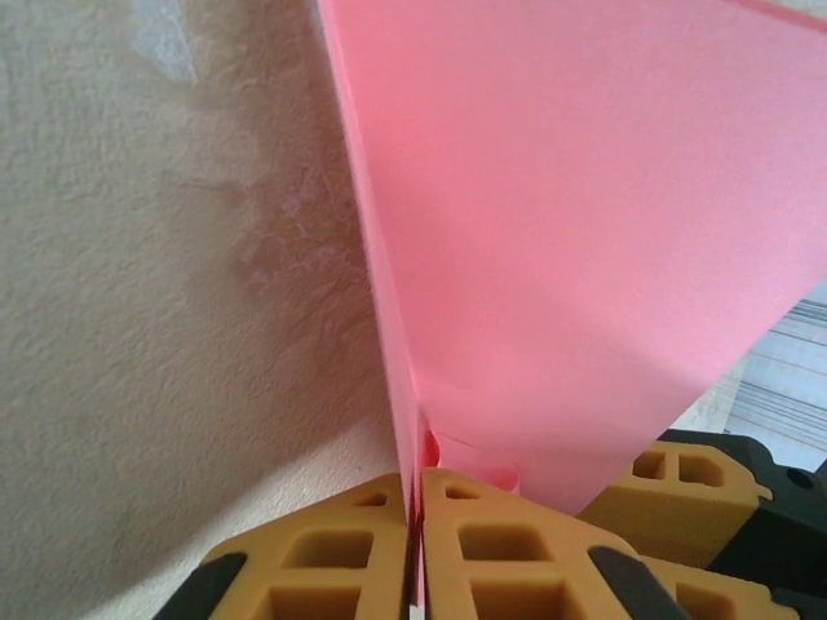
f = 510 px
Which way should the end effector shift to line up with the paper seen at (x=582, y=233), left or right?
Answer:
right
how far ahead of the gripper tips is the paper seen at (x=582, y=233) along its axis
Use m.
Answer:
0.021 metres
